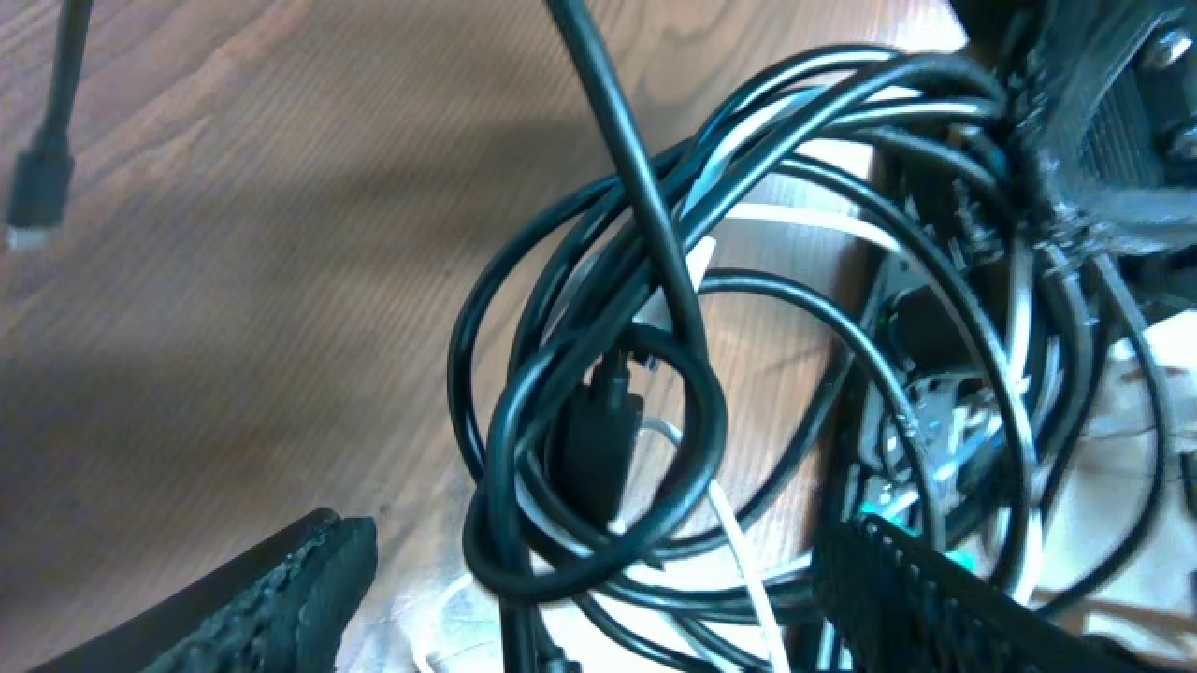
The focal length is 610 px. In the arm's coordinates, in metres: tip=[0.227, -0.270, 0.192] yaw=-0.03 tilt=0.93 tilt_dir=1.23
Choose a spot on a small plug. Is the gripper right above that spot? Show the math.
Small plug: pixel (38, 197)
Going straight down, the gripper lands at: (430, 581)
Error right in the image ≈ -0.179 m
Error up in the image ≈ 0.147 m
Image right, in the arm's axes = (cos(yaw), sin(yaw)) = (cos(-0.03), sin(-0.03)) = (1.000, -0.030)
Image up, in the arm's axes = (-sin(yaw), cos(yaw)) = (0.030, 1.000)
Move = error right × image right + error up × image up = -0.179 × (1.000, -0.030) + 0.147 × (0.030, 1.000) = (-0.175, 0.152) m
New position = tip + move = (0.227, -0.270) + (-0.175, 0.152) = (0.052, -0.118) m
Distance to move = √((-0.175)² + 0.152²) = 0.232 m
Lined up (within 0.02 m)? 0.232 ≥ 0.02, so no
